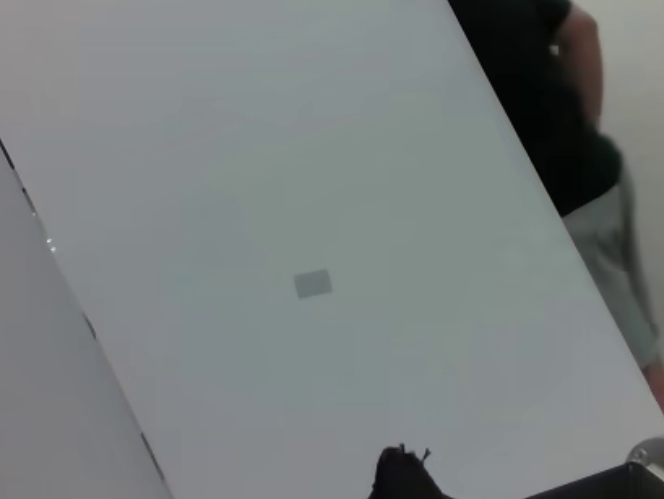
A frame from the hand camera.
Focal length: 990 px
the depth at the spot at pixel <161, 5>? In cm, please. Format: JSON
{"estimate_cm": 86.5}

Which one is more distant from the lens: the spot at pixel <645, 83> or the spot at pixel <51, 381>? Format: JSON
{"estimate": "spot at pixel <645, 83>"}

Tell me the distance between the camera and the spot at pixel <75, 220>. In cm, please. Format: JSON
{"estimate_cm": 88.8}

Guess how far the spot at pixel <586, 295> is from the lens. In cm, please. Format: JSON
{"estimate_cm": 84.3}

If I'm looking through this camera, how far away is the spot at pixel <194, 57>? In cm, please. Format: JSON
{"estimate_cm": 86.6}

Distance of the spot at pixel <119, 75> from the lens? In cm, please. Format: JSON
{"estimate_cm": 87.5}

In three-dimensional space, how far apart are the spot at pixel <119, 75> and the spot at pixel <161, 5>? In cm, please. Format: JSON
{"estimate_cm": 7.3}

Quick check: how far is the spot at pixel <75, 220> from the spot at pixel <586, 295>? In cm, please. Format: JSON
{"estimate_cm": 45.1}

